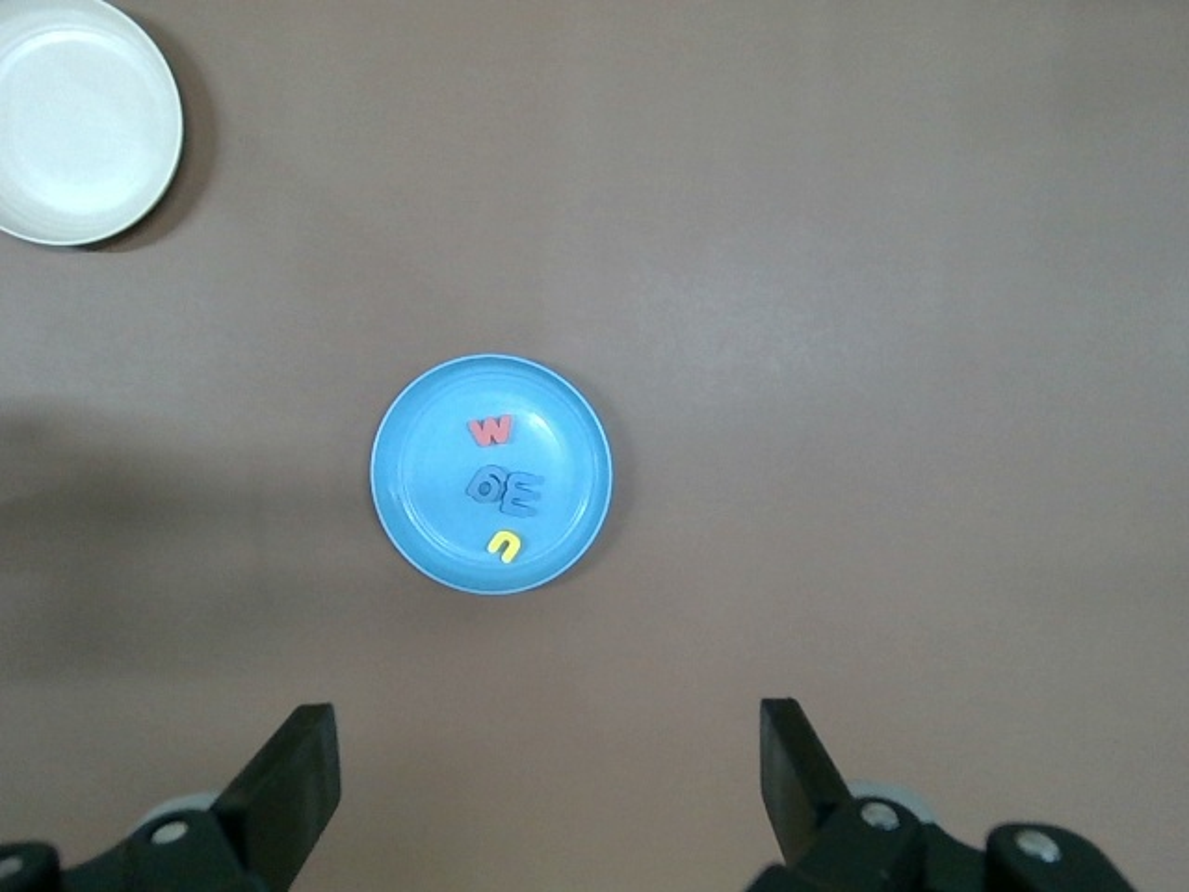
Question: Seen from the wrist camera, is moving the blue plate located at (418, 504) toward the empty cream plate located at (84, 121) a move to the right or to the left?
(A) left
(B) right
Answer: A

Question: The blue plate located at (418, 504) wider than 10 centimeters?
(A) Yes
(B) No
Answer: A

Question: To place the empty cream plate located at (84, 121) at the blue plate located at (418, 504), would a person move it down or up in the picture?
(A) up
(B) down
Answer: B

